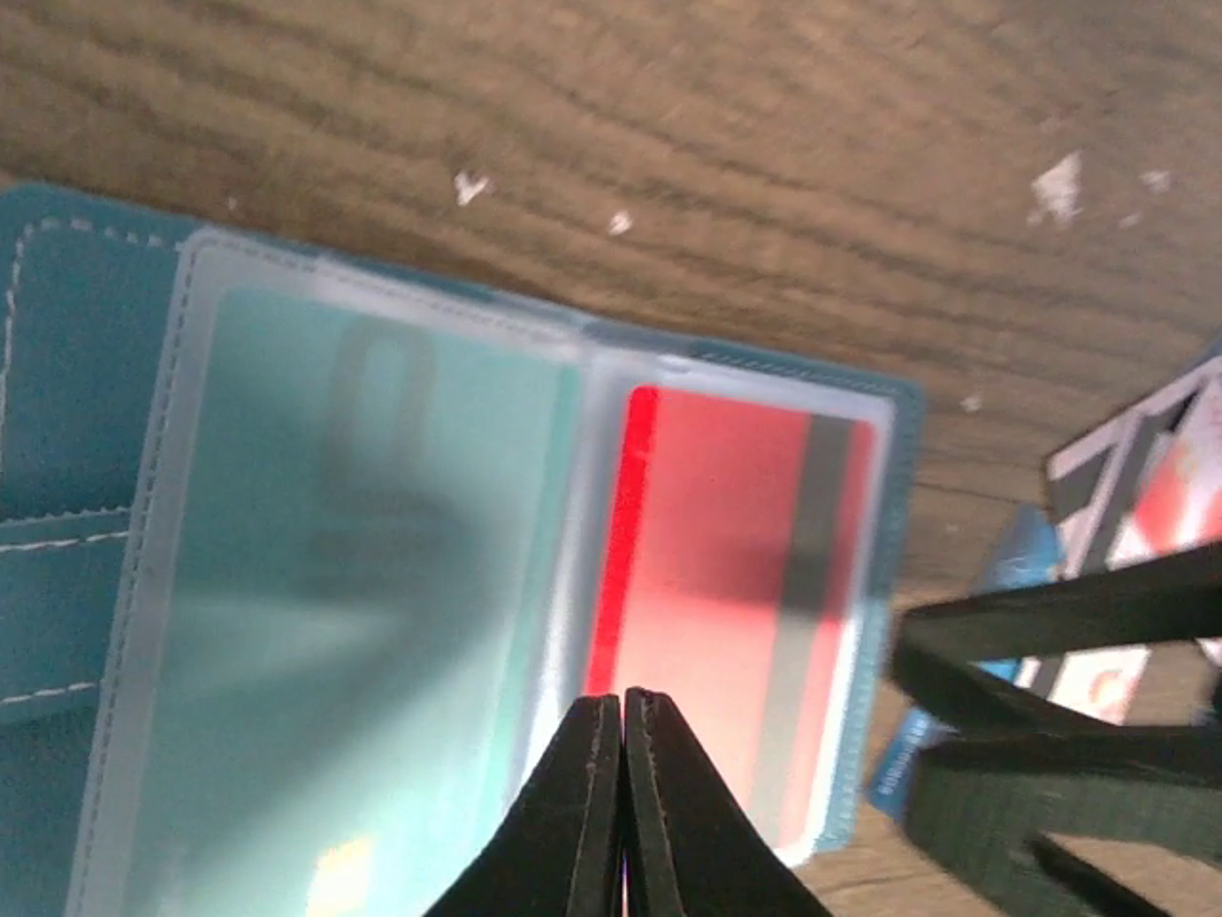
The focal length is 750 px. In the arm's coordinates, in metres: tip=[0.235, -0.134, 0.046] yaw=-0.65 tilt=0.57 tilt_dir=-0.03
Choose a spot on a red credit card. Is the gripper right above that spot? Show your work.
Red credit card: pixel (739, 507)
Where the gripper would land: (538, 660)
Offset right in the image ≈ 0.038 m
Offset up in the image ≈ 0.023 m
Image right, in the arm's axes = (cos(yaw), sin(yaw)) = (cos(-0.65), sin(-0.65)) = (0.796, -0.605)
Image up, in the arm's axes = (-sin(yaw), cos(yaw)) = (0.605, 0.796)
Move = offset right × image right + offset up × image up = 0.038 × (0.796, -0.605) + 0.023 × (0.605, 0.796) = (0.044, -0.005) m
Target = tip + move = (0.235, -0.134) + (0.044, -0.005) = (0.279, -0.139) m
Distance to move = √(0.044² + (-0.005)²) = 0.044 m
Lined up (within 0.02 m)? 0.044 ≥ 0.02, so no
